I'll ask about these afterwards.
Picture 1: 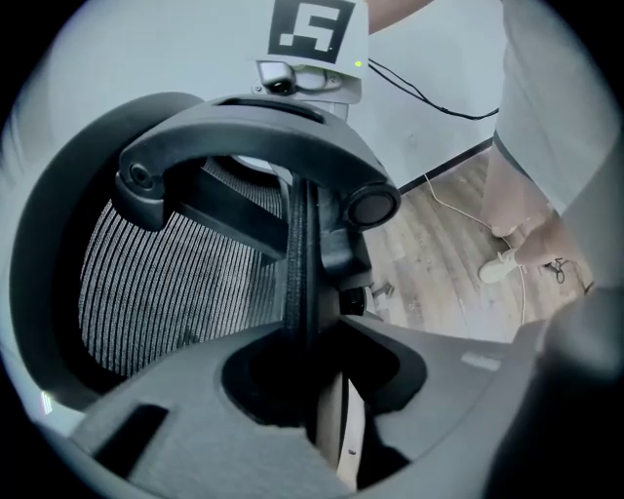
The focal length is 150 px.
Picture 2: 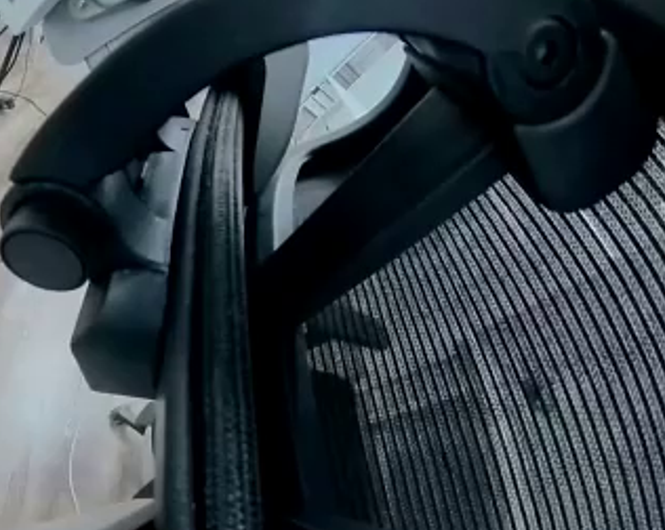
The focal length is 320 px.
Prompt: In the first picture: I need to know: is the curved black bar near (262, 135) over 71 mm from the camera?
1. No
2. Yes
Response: 1. No

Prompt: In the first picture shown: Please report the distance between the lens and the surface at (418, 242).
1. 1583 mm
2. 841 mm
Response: 2. 841 mm

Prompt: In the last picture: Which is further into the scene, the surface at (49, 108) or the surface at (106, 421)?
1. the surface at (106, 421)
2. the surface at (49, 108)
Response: 2. the surface at (49, 108)

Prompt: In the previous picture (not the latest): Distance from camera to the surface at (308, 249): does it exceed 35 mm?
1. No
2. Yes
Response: 2. Yes

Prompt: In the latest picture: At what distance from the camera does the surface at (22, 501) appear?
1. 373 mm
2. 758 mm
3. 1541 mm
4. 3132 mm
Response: 1. 373 mm

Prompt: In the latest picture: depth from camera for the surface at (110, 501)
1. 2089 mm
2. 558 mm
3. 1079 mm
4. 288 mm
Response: 2. 558 mm

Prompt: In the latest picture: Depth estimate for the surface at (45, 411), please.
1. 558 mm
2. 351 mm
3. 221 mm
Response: 1. 558 mm

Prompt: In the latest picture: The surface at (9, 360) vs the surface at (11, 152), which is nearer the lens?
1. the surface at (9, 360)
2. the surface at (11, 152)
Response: 1. the surface at (9, 360)

